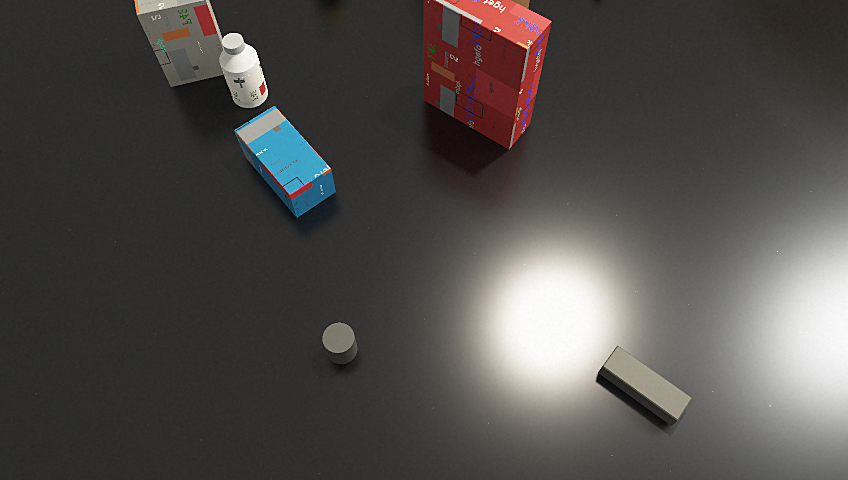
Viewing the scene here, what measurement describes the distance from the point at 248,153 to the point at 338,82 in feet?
0.659

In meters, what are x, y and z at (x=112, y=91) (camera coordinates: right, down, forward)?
(-0.491, -0.234, 1.148)

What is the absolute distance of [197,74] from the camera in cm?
114.5

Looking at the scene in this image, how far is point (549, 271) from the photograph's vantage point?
3.289ft

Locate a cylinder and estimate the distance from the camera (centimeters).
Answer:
(340, 343), 90.7 centimeters

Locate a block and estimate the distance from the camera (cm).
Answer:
(645, 385), 90.0 cm

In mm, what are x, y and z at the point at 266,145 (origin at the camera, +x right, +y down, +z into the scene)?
(-221, -133, 1022)

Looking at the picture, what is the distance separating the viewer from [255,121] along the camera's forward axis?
1.042m

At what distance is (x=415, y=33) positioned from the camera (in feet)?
3.947

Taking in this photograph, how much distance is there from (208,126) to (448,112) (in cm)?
36.9

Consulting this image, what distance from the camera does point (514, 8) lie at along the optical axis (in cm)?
93.4

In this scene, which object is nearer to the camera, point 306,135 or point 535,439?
point 535,439

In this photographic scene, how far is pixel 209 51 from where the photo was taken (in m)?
1.111

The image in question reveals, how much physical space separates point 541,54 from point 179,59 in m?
0.547

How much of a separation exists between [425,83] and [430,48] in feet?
0.269

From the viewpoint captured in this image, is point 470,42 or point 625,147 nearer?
point 470,42

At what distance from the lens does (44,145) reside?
110.0cm

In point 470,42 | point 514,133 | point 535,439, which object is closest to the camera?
point 535,439

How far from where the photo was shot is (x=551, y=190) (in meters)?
1.063
